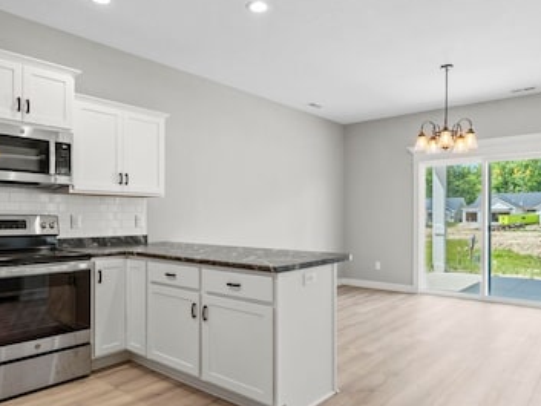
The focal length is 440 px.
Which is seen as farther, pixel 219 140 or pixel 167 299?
pixel 219 140

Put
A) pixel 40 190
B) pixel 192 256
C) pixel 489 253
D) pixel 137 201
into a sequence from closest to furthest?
pixel 192 256
pixel 40 190
pixel 137 201
pixel 489 253

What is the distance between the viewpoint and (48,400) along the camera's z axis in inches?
109

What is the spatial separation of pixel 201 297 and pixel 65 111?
5.81 feet

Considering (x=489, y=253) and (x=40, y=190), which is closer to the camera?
(x=40, y=190)

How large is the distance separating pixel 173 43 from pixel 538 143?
15.0 ft

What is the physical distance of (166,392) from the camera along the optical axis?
2.92 meters

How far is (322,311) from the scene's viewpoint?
9.24 ft

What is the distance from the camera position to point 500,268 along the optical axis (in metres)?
6.03

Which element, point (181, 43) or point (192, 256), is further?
point (181, 43)

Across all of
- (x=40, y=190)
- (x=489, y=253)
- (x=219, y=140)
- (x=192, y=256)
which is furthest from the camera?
(x=489, y=253)

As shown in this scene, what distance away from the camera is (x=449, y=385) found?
3119 millimetres

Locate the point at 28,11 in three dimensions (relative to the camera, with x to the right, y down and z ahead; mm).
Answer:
(-1874, -1475, 3389)

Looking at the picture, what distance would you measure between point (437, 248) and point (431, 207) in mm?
620

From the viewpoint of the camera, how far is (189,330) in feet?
9.61

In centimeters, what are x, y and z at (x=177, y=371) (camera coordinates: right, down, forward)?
(-68, 121, 311)

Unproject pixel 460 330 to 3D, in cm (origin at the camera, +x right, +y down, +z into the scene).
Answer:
(194, 131, 455)

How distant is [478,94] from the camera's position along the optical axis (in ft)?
18.5

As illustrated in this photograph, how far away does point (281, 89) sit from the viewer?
545 cm

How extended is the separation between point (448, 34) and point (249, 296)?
9.35 ft

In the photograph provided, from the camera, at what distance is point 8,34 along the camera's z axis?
3.41 metres

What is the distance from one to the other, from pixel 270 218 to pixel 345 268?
2.10 meters

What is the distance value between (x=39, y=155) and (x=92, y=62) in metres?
1.17
